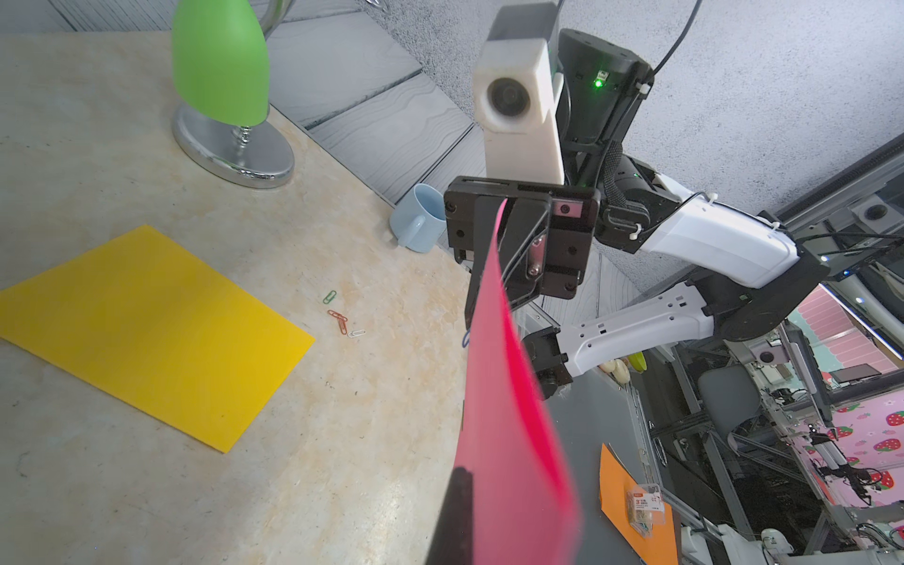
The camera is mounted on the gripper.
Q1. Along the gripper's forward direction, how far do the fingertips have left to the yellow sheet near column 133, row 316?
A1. 20 cm

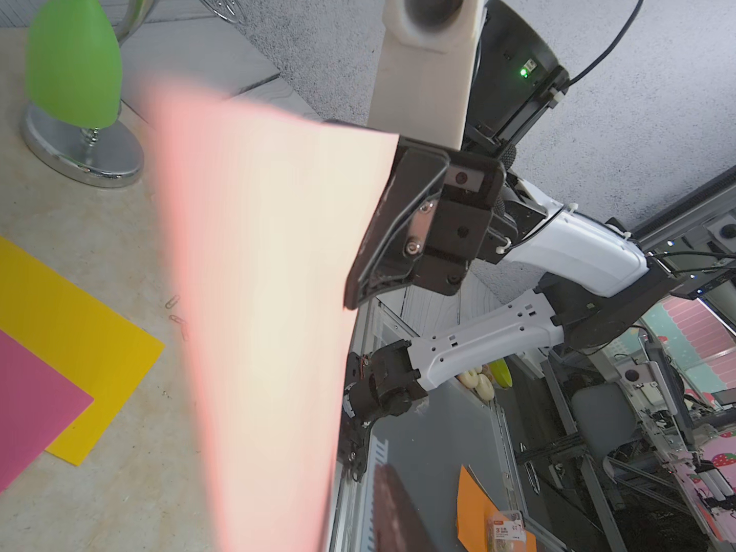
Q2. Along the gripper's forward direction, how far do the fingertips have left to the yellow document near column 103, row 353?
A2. 24 cm

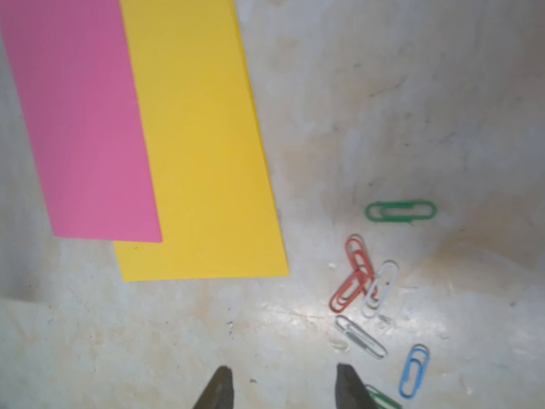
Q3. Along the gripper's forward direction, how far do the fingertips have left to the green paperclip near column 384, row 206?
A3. 5 cm

